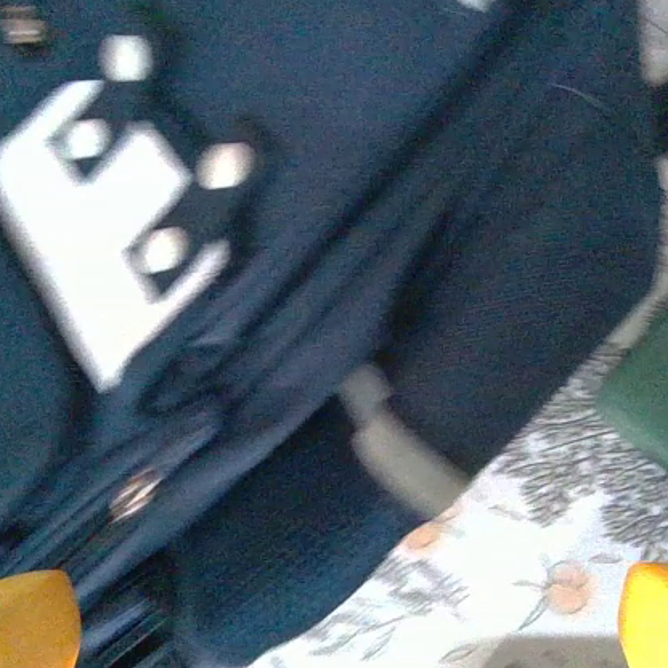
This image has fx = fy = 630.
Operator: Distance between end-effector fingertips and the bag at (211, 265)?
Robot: 118 mm
